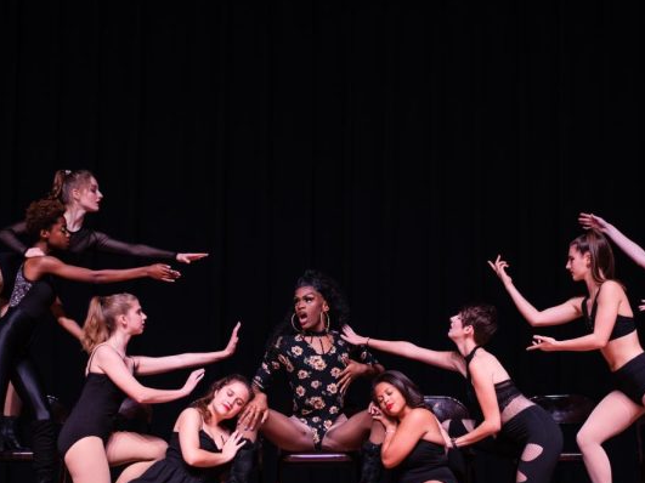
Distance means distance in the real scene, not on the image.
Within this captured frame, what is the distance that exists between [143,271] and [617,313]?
94.9 inches

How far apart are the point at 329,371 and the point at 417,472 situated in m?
1.00

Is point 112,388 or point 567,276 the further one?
point 567,276

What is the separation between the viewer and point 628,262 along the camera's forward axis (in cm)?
658

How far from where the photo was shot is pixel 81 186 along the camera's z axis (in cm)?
560

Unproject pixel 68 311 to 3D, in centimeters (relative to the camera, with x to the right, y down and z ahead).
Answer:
(-158, 44, 660)

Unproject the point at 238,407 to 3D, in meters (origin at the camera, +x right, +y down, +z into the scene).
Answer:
(-0.38, 0.76, 4.79)

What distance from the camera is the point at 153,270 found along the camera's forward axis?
5.48 metres

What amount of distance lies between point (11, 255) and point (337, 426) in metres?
1.89

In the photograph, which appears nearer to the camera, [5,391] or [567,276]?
[5,391]

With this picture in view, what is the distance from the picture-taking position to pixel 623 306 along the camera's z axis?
16.3ft

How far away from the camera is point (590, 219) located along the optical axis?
573cm

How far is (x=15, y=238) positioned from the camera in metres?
5.56

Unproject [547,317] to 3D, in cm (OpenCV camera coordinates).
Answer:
(114, 38, 527)

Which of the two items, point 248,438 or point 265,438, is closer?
point 248,438

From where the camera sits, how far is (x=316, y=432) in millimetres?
5265

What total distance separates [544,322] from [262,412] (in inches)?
58.9

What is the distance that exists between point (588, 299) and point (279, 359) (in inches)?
63.5

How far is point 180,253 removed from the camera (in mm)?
6490

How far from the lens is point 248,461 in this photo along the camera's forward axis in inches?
189

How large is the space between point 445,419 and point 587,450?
2.60 feet
